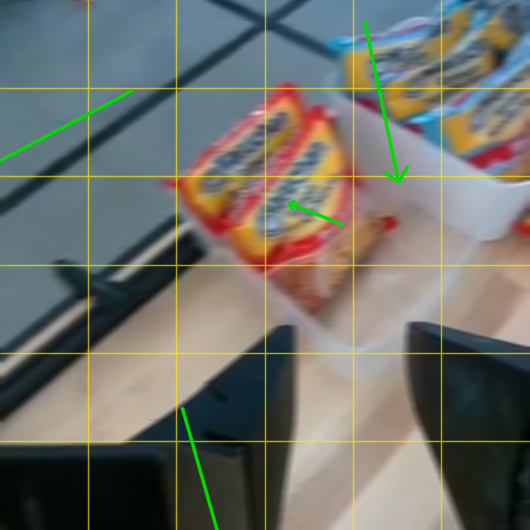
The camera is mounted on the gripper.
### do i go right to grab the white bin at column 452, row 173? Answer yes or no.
Yes.

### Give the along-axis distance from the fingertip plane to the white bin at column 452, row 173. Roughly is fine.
28 cm.

